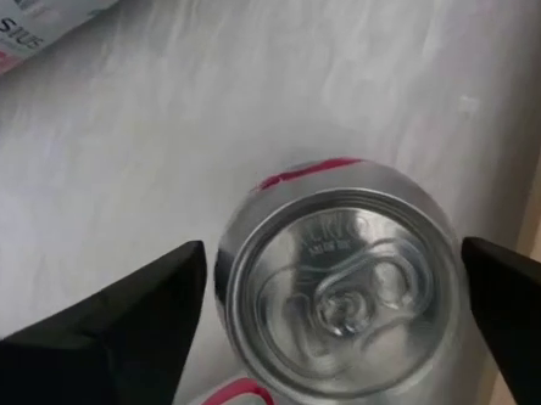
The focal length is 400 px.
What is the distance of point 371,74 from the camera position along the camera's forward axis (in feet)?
0.639

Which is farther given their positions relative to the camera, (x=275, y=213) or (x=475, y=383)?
(x=475, y=383)

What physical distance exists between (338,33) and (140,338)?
174 mm

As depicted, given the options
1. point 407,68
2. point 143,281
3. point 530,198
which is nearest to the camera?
point 143,281

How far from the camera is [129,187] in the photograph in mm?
211

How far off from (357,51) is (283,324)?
0.153 m

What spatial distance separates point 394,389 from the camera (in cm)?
8.8

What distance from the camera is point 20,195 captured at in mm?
216

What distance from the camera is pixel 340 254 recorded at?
0.086 meters

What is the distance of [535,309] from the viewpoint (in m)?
0.077

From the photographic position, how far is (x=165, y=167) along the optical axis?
0.209 metres

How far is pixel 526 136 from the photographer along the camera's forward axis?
0.193 metres

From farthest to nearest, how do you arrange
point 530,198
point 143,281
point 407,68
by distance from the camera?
point 407,68 → point 530,198 → point 143,281

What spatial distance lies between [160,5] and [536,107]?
197 millimetres

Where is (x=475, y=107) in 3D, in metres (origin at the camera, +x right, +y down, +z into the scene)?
(0.105, -0.048, 0.193)

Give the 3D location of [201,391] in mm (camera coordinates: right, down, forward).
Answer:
(-38, 106, 223)

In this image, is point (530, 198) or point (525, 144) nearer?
point (530, 198)

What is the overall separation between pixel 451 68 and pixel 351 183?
144 mm

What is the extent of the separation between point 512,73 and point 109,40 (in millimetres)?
205

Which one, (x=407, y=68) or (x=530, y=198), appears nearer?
(x=530, y=198)

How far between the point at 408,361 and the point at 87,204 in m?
0.183

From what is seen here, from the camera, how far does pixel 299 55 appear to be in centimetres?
19.6

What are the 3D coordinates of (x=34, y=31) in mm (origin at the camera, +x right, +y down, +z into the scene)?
(-97, -71, 166)
